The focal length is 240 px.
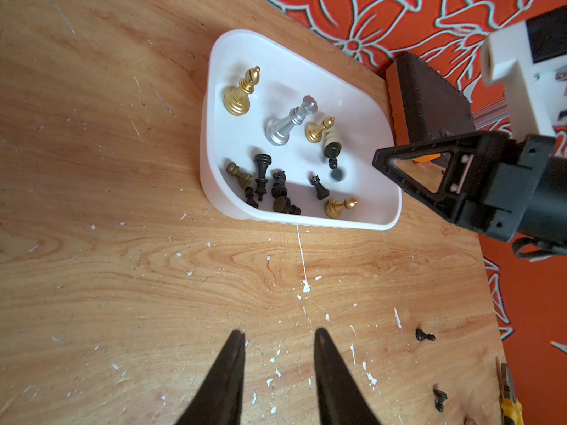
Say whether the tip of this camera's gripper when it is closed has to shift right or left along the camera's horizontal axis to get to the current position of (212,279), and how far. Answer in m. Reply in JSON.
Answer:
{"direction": "left", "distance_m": 0.062}

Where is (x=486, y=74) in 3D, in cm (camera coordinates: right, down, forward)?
(16.9, -10.8, 19.9)

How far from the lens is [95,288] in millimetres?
169

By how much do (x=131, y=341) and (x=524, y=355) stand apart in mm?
810

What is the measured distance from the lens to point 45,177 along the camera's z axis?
0.164 meters

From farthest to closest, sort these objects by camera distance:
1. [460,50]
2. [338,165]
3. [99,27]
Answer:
[460,50] > [338,165] > [99,27]

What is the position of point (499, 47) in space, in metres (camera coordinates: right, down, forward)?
(0.163, -0.117, 0.180)

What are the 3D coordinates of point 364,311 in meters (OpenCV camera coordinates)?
(0.106, 0.120, 0.318)

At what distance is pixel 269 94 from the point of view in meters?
0.276

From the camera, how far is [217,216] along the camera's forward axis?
9.03 inches

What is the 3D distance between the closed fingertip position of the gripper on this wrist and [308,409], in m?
0.204

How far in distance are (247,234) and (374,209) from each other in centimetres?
17.3

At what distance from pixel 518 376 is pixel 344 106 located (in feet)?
2.396

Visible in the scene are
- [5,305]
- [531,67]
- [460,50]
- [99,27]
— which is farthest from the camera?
[460,50]

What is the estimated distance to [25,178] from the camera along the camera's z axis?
0.158m

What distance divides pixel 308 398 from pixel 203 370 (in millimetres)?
117

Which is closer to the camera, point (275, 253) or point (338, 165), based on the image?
point (275, 253)

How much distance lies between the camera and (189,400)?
0.619ft

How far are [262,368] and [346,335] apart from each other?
117 millimetres

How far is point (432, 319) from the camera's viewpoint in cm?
40.6

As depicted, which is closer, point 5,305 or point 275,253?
point 5,305

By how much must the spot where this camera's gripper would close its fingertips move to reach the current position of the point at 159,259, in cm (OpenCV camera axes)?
(-10.0, -1.2, 9.8)

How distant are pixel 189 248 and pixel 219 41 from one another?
164 mm

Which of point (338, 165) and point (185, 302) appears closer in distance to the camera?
point (185, 302)

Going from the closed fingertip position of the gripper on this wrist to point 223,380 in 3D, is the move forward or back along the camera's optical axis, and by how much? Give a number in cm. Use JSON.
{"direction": "back", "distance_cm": 2.8}

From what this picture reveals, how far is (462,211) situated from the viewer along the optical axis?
0.610 ft

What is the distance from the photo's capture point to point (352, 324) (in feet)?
0.991
